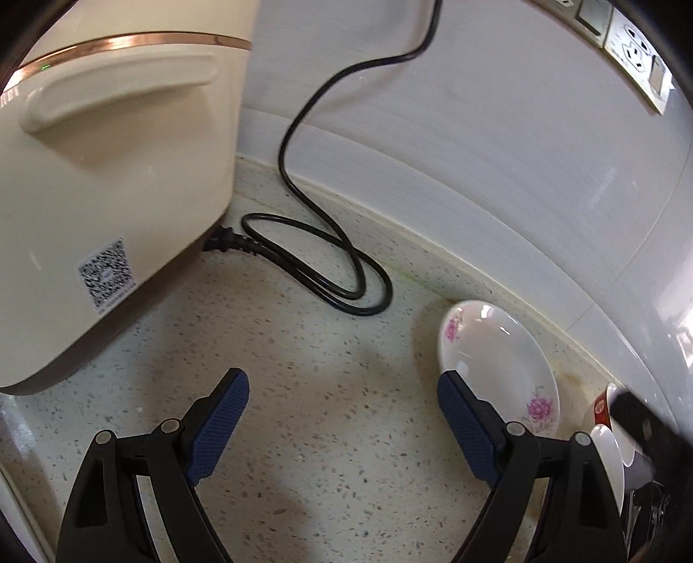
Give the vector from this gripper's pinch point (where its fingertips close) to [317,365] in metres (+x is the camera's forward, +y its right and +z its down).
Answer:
(0.027, -0.015, 0.007)

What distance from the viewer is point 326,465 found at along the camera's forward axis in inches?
4.65

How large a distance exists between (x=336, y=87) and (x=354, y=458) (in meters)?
0.27

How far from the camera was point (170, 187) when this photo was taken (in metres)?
0.10

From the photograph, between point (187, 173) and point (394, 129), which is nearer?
point (187, 173)

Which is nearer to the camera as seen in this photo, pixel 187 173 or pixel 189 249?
pixel 187 173

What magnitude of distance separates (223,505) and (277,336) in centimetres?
10.6

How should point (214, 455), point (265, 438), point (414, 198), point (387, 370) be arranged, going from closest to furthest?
point (214, 455) → point (265, 438) → point (387, 370) → point (414, 198)

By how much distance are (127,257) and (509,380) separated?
0.934 ft

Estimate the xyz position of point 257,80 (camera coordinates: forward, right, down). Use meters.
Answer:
(0.181, -0.079, -0.203)

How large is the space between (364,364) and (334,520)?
0.324 feet

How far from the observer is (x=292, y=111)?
0.20 meters

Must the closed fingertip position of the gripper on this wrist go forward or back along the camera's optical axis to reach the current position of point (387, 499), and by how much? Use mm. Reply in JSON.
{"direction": "back", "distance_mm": 19}

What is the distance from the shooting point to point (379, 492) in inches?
4.50

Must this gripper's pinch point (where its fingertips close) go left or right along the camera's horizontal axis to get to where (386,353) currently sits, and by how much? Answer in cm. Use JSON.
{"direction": "right", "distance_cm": 3.0}

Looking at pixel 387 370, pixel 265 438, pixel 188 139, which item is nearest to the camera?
pixel 188 139

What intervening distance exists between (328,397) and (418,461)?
6.8 centimetres

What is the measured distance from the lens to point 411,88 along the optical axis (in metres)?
0.15

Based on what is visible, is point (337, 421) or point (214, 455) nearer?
point (214, 455)

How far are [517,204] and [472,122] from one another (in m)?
0.08

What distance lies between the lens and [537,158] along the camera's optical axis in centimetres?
14.5

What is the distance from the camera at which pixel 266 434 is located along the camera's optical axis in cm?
12.0

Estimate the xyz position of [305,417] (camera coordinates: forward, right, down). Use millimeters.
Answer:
(133, -20, 65)

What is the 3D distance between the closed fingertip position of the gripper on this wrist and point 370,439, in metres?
0.05

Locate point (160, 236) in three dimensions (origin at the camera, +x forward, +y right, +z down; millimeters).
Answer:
(108, -90, -30)

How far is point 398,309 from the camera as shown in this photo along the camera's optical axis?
213 mm

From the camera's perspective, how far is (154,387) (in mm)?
113
